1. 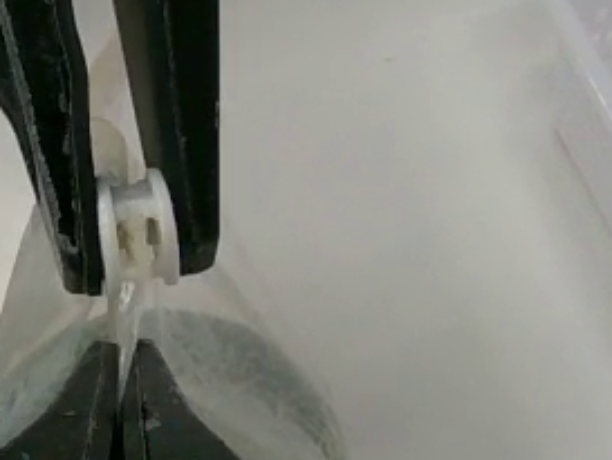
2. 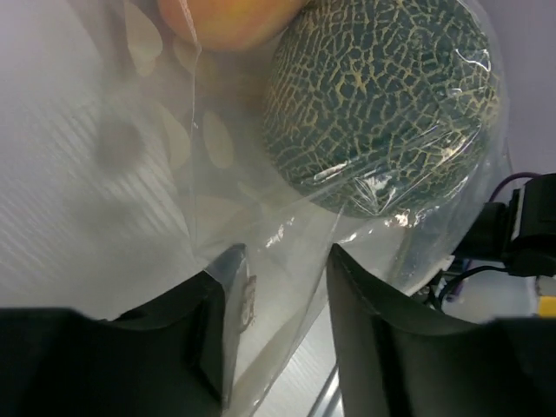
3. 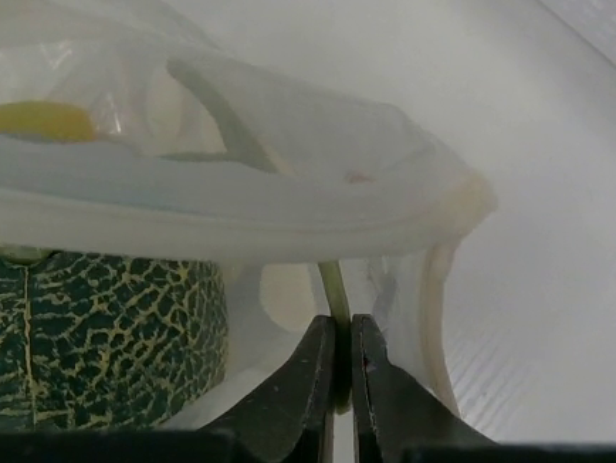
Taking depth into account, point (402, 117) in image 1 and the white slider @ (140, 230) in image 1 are 410 mm apart.
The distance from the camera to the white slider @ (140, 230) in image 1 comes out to 119 mm.
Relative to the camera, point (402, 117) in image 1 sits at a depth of 517 mm.
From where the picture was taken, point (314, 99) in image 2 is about 140 mm away.
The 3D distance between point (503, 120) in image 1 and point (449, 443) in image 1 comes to 192 mm.
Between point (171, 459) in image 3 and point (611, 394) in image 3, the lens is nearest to point (171, 459) in image 3.
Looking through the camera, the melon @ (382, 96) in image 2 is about 130 mm away.
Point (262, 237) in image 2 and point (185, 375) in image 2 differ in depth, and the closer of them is point (185, 375) in image 2.
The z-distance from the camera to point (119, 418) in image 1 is 104 mm.
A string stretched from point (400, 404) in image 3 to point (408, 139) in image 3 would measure 182 mm.
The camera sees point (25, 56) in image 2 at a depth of 125 mm.
